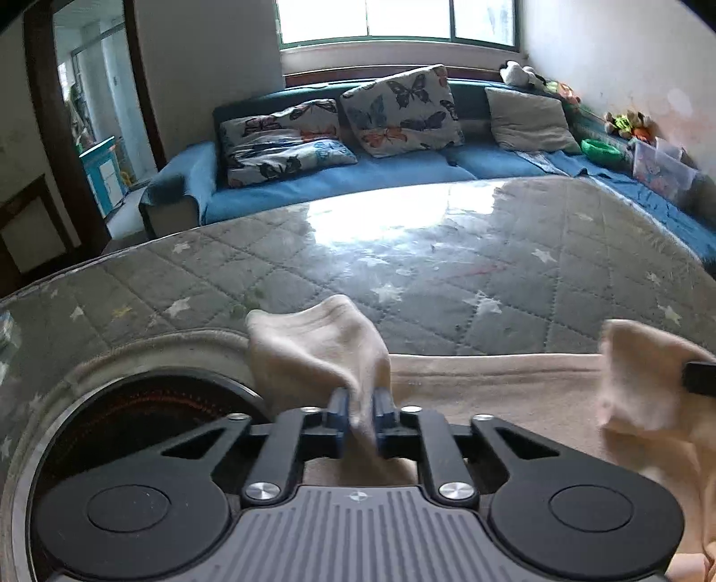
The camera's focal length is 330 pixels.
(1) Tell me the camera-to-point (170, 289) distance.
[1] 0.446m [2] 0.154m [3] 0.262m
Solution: 3
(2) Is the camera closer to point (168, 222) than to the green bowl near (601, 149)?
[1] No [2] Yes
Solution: 2
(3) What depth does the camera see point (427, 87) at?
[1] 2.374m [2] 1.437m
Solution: 2
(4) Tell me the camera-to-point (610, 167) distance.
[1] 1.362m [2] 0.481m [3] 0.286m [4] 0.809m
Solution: 1
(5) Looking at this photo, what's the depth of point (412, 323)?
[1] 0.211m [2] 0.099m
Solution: 1
